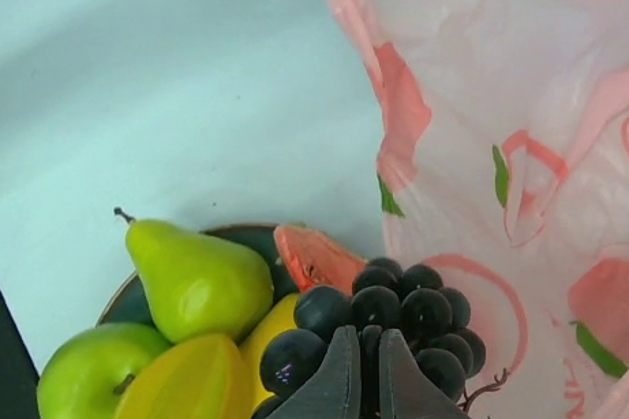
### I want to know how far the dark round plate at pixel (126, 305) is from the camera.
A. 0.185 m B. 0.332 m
B.

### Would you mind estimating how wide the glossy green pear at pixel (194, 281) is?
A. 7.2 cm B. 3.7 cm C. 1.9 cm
A.

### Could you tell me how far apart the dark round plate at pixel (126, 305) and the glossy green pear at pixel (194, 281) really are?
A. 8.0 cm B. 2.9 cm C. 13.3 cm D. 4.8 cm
A.

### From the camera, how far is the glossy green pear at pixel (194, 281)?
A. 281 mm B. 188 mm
A.

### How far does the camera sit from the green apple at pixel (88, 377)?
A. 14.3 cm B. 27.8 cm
B.

